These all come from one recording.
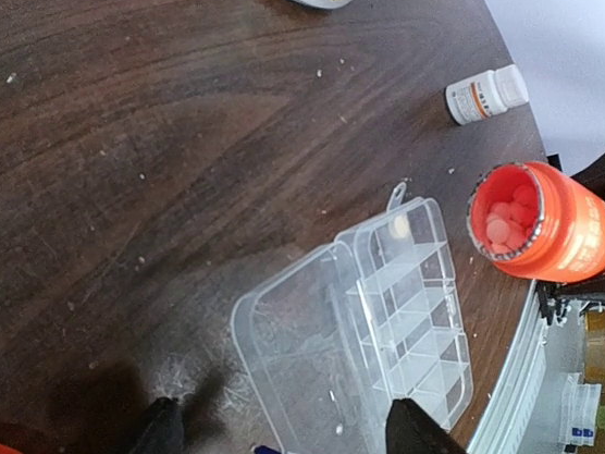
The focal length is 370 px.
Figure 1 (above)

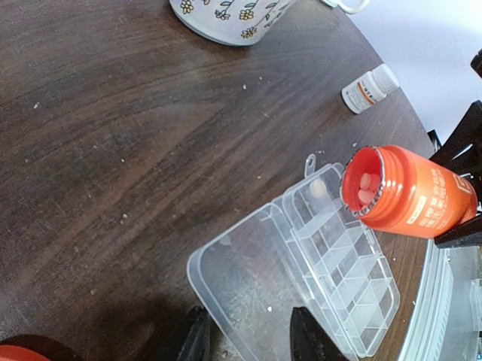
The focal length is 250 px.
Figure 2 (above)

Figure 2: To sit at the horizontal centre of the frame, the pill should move left.
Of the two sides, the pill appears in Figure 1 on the right.
